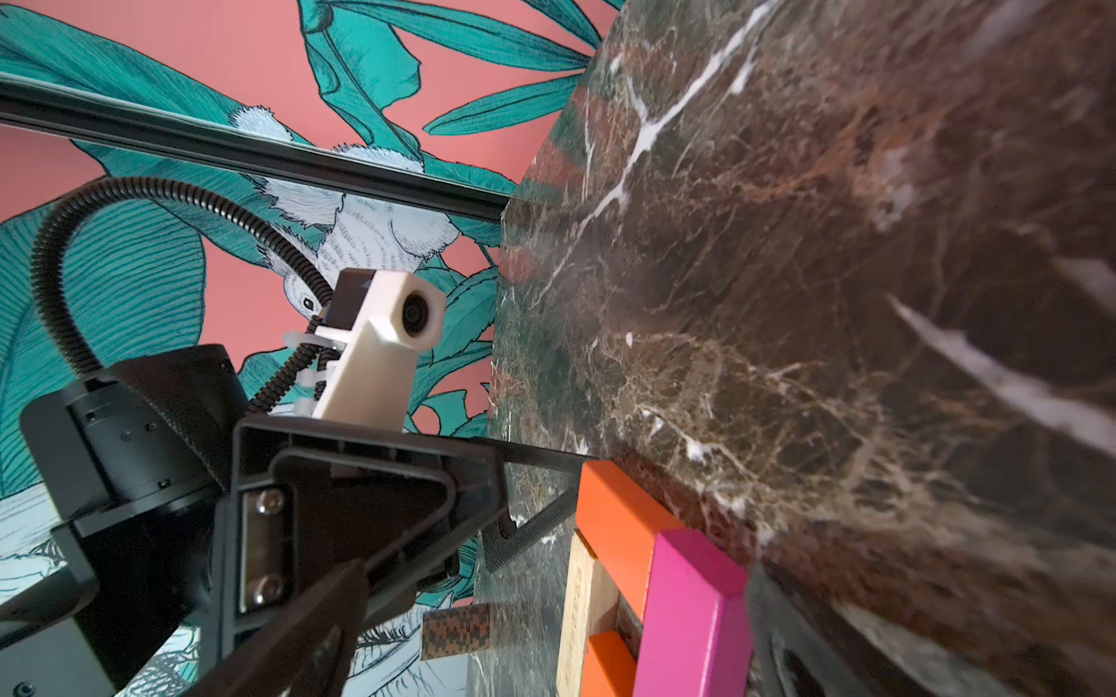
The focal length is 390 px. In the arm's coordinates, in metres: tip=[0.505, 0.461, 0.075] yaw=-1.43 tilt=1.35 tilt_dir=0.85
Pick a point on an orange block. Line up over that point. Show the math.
Orange block: at (622, 518)
Where the gripper would land: (691, 575)
Gap right in the picture ≈ -0.037 m
Gap up in the picture ≈ 0.013 m
Picture right, in the arm's axes = (cos(yaw), sin(yaw)) = (cos(-1.43), sin(-1.43)) = (0.140, -0.990)
Picture up, in the arm's axes = (-sin(yaw), cos(yaw)) = (0.990, 0.140)
Move = gap right * picture right + gap up * picture up = -0.037 * (0.140, -0.990) + 0.013 * (0.990, 0.140) = (0.008, 0.038) m
Goal = tip + move = (0.505, 0.461) + (0.008, 0.038) = (0.513, 0.499) m
Length of the move = sqrt(0.008^2 + 0.038^2) = 0.039 m
Lined up already (within 0.02 m)? 0.039 >= 0.02, so no
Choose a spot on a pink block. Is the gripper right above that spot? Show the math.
Pink block: at (695, 647)
Where the gripper would land: (691, 575)
Gap right in the picture ≈ -0.002 m
Gap up in the picture ≈ -0.016 m
Picture right, in the arm's axes = (cos(yaw), sin(yaw)) = (cos(-1.43), sin(-1.43)) = (0.140, -0.990)
Picture up, in the arm's axes = (-sin(yaw), cos(yaw)) = (0.990, 0.140)
Move = gap right * picture right + gap up * picture up = -0.002 * (0.140, -0.990) + (-0.016) * (0.990, 0.140) = (-0.016, 0.000) m
Goal = tip + move = (0.505, 0.461) + (-0.016, 0.000) = (0.489, 0.461) m
Length of the move = sqrt((-0.016)^2 + 0.000^2) = 0.016 m
Lined up (within 0.02 m)? 0.016 < 0.02, so yes
